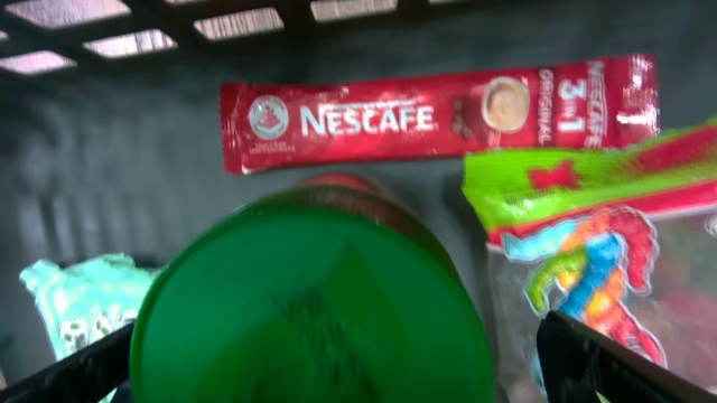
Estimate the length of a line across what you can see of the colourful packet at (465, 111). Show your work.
Real size: about 15.7 cm
Edge pixels: (221, 129), (656, 98)
Size in pixels = sqrt((656 - 221)^2 + (129 - 98)^2) = 436 px
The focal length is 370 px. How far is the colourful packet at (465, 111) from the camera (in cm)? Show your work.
Distance from the camera = focal length * real size / size in pixels = 370 * 15.7 / 436 = 13.3 cm
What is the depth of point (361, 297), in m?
0.057
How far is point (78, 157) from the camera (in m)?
0.146
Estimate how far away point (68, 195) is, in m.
0.149
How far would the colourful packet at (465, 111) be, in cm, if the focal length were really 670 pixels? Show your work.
Distance from the camera = focal length * real size / size in pixels = 670 * 15.7 / 436 = 24.1 cm
